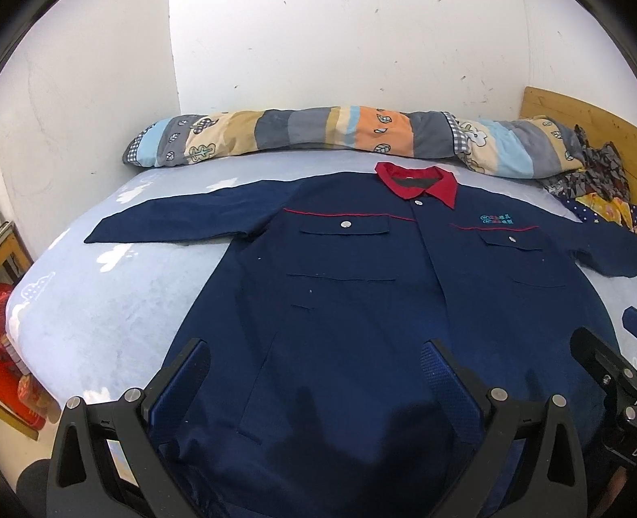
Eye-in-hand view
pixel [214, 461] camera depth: 120 millimeters
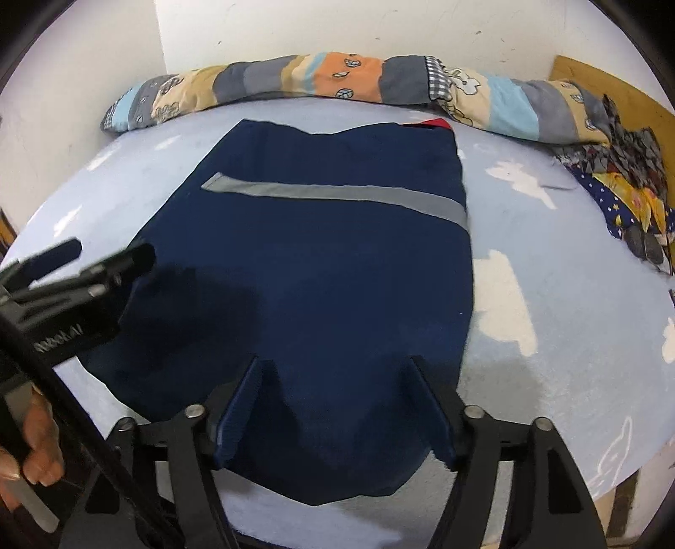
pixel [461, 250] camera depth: 156 millimeters
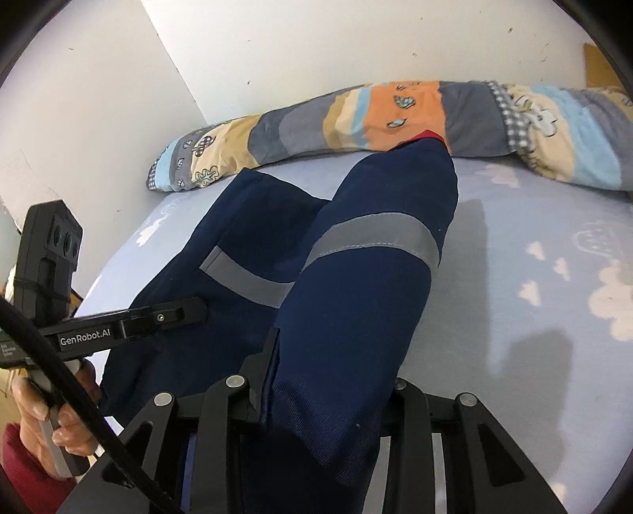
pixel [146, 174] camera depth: 808 millimeters
